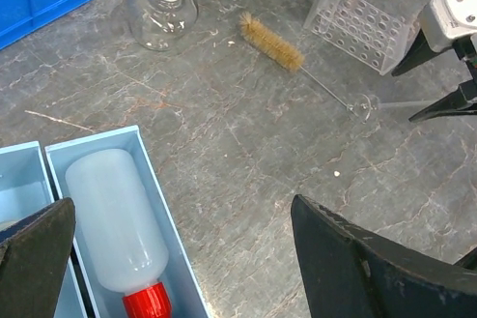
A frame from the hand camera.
**Question:** To slide the white-capped dropper bottle at 160,10 toward the centre of the photo, which side of it should you push on, left or right?
**Answer:** left

**Question:** Compared with the left side of the image, does the right side show more or less of the white-capped dropper bottle at 160,10?
**Answer:** less

